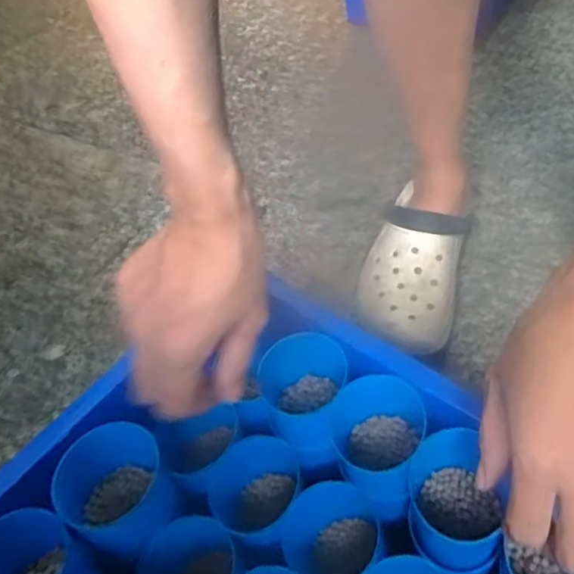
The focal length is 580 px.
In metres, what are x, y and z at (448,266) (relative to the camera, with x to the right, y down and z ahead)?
(0.171, -0.023, 0.591)

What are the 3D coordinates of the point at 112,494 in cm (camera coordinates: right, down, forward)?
(-11.5, 13.6, 45.8)

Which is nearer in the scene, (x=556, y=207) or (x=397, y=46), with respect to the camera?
(x=397, y=46)

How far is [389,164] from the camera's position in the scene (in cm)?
79.8

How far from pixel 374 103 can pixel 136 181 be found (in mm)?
374

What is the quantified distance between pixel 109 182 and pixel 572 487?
2.382ft

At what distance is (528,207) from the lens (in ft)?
2.222

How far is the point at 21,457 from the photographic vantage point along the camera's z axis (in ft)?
1.340

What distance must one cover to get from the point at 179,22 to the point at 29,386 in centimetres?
48.2

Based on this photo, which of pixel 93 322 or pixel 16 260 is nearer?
pixel 93 322

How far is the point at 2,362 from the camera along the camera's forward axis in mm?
675

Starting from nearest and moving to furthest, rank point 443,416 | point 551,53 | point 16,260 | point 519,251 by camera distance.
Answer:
point 443,416, point 519,251, point 16,260, point 551,53

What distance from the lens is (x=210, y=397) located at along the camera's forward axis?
373 mm

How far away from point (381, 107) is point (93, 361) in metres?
0.537

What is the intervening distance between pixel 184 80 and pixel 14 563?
0.331 meters

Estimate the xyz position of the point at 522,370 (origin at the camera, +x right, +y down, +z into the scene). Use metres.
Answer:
(0.115, 0.039, 0.281)

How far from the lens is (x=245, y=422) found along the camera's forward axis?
480 millimetres

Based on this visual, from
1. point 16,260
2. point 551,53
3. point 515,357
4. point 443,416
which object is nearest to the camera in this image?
point 515,357

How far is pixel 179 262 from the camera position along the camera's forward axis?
32.8 cm

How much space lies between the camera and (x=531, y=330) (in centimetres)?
28.3

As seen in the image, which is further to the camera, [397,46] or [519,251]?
[519,251]

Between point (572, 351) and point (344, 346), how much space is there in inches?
7.65

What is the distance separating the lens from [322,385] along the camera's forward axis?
475mm
